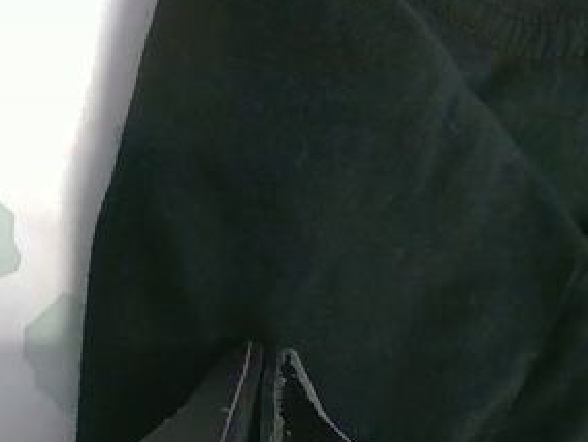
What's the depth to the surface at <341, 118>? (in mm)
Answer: 142 mm.
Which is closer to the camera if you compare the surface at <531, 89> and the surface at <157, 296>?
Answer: The surface at <157, 296>.
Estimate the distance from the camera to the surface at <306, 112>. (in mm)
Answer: 139 mm.
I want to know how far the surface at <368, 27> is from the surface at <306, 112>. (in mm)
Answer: 19 mm.
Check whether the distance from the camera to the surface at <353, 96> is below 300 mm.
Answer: Yes.
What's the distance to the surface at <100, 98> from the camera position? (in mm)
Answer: 128 mm.
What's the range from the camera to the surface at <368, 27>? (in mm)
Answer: 141 mm.
